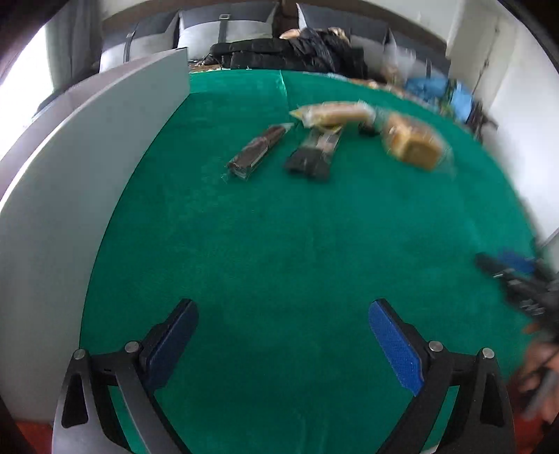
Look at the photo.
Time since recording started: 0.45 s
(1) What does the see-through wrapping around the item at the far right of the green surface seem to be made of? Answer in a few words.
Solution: Clear plastic
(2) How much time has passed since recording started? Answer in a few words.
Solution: 0.45 s
(3) Judging by depth only, is pixel <421, 187> nearer to the viewer than pixel <322, 375>?
Solution: No
(4) Depth to pixel <254, 376>, please.
Solution: Approx. 10.6 cm
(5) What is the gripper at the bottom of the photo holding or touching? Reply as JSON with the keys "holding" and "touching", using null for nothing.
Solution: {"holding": null, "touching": null}
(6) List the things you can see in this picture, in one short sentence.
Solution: There are several wrapped snack-like packets on a green surface, a large white box-like object on the left, grey and black cushions at the back, a dark bundle, black gripper fingers and part of a person's hand.
(7) Does the spot located at <279, 244> fall at a range of less than 30 cm from the camera?
Solution: Yes
(8) What is the depth value of pixel <236, 206>?
Solution: Approx. 17.1 cm
